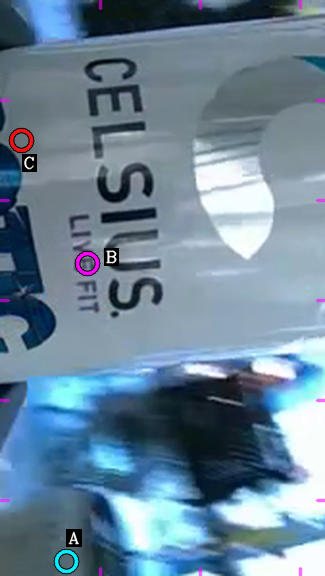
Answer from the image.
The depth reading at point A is 231 mm.
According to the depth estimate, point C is 78 mm from the camera.
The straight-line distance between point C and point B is 18 mm.
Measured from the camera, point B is 82 mm away.
